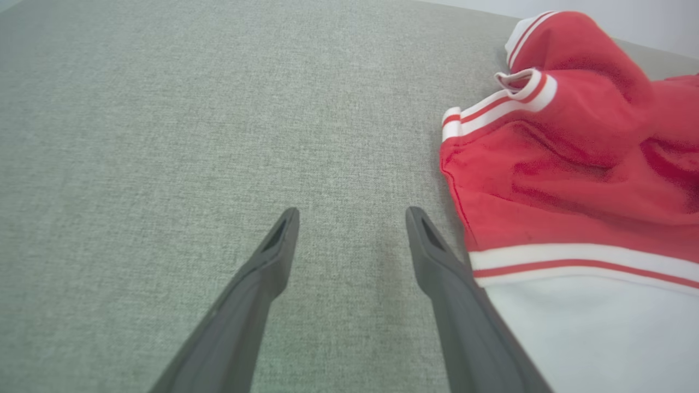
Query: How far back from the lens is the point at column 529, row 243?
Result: 13cm, roughly.
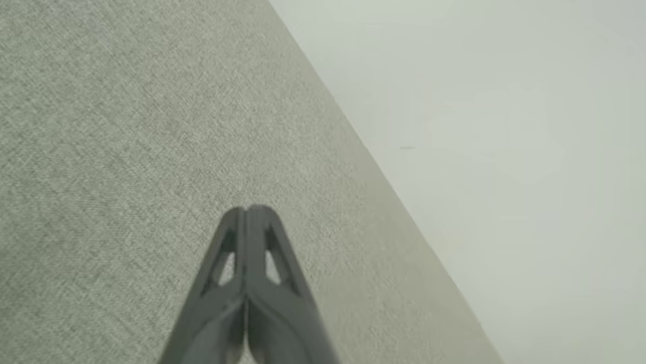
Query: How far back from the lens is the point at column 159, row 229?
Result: 21cm, roughly.
